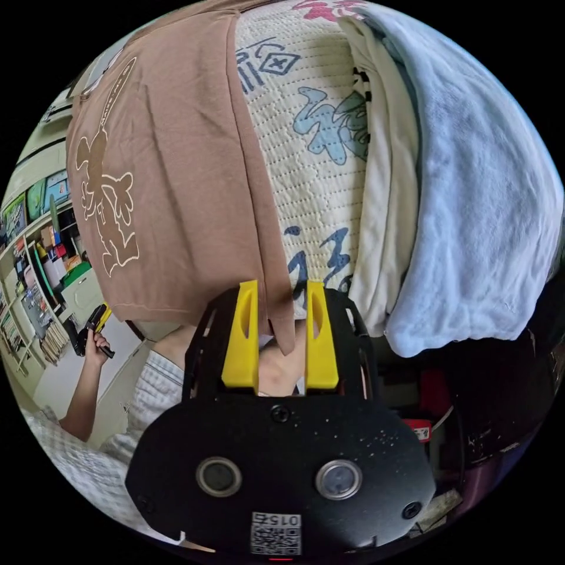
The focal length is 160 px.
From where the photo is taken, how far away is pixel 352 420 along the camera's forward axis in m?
0.041

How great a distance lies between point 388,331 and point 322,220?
0.124m

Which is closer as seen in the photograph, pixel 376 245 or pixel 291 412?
pixel 291 412

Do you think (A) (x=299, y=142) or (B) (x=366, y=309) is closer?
(A) (x=299, y=142)

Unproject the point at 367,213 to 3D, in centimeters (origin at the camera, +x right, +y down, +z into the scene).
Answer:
(6.3, -5.5, 10.8)

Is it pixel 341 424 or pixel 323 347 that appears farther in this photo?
pixel 323 347

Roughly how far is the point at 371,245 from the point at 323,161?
75 mm

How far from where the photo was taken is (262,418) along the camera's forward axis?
1.70 inches

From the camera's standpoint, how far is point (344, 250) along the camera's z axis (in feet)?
0.445

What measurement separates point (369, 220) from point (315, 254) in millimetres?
56

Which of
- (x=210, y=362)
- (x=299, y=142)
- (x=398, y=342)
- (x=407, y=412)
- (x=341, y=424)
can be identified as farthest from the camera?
(x=407, y=412)

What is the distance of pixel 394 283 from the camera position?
12.3 cm

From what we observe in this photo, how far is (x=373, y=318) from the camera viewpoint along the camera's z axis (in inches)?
6.00

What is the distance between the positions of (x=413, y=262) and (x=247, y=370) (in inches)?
5.04

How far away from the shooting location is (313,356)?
0.068m

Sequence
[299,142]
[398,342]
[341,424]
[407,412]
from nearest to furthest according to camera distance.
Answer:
[341,424] < [299,142] < [398,342] < [407,412]

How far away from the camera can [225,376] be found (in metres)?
0.061

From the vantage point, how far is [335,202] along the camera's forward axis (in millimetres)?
117

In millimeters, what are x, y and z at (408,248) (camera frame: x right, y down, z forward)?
(95, -30, 102)

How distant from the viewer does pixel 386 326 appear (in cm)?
14.5

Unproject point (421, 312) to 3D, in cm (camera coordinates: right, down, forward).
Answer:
(12.0, 2.2, 11.3)

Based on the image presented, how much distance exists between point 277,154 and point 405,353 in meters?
0.228

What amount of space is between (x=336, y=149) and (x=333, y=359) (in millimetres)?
137
